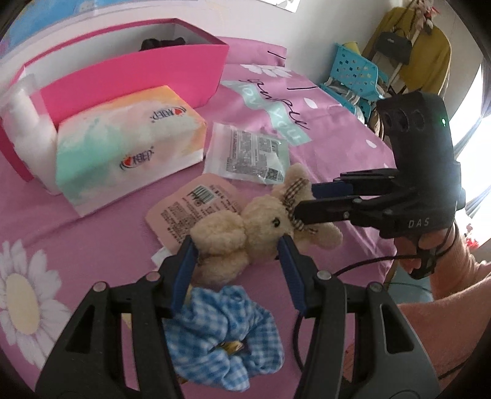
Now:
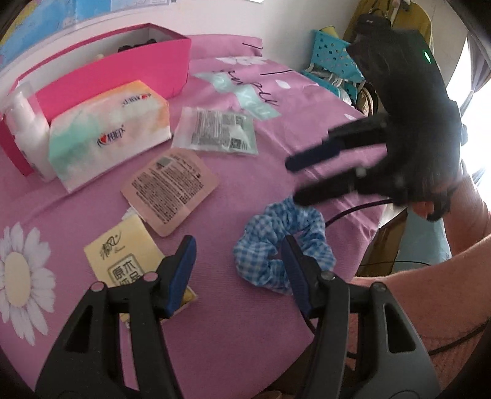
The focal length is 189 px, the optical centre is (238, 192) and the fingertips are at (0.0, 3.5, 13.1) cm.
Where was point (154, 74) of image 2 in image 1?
[184, 80]
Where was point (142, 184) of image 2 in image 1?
[175, 219]
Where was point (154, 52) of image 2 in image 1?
[185, 55]
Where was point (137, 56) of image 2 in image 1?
[166, 57]
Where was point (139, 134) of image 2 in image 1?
[169, 157]
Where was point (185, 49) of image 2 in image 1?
[221, 56]
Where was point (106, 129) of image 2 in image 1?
[131, 150]
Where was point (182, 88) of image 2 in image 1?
[210, 98]
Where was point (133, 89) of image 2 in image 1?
[162, 98]
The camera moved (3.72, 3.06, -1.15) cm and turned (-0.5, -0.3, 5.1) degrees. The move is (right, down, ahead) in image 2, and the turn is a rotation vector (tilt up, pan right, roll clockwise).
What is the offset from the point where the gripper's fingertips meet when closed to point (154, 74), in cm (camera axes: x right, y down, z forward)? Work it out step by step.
In image 1: (184, 80)
Lens distortion: too large to triangulate
Estimated depth ≈ 19.5 cm
Right of the camera ≈ -11.0 cm
Down from the camera ≈ -15.6 cm
From the fingertips = (right, down, depth) - fingertips = (-11.0, -15.6, 19.5) - (0.0, 3.5, 13.1) = (-11.0, -19.1, 6.4) cm
Between the fingers? no
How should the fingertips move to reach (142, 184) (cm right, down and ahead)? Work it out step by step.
In image 1: (175, 219)
Lens distortion: small
Without the rotation = (175, 219) rotated by (0.5, 0.3, -5.1) degrees = (179, 223)
Parallax in y = 223 - 184 = 39 px
Pixels from centre = 223 - 192 = 31 px
Depth = (focal length · move down - pixels from centre · move ahead) / parallax = (189 · 3.06 - 31 · (-1.15)) / 39 = (578.34 - (-35.65)) / 39 = 613.99 / 39 = 15.7 cm
Right of the camera ≈ -8.7 cm
Down from the camera ≈ -0.7 cm
From the fingertips = (right, down, depth) - fingertips = (-8.7, -0.7, 15.7) - (0.0, 3.5, 13.1) = (-8.7, -4.2, 2.6) cm
Between the fingers? no
